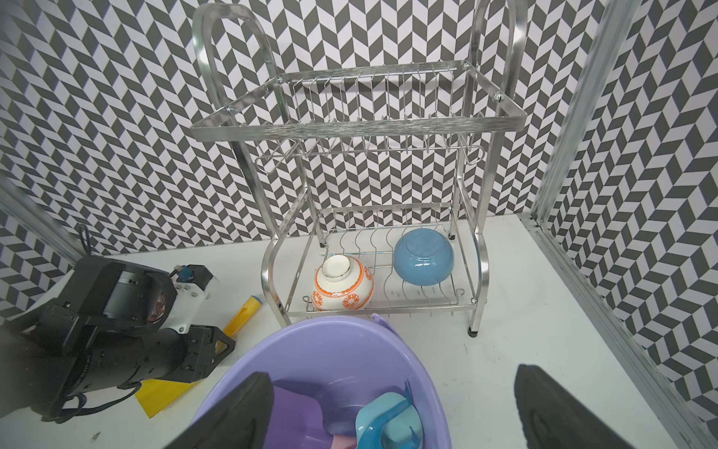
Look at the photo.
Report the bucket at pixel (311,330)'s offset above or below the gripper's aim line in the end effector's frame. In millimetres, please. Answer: Down by 115 mm.
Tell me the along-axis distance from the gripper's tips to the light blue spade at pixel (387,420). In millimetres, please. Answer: About 88 mm.
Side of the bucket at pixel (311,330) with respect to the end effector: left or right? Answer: Left.
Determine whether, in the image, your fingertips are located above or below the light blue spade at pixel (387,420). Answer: Above.
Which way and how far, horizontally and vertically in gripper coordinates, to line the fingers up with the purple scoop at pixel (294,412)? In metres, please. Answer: Left by 0.09 m; down by 0.19 m.
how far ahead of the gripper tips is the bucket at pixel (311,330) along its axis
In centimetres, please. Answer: About 13 cm.
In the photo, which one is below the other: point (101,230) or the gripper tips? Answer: The gripper tips.
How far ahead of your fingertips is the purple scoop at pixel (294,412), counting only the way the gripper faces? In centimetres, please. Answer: About 10 cm.
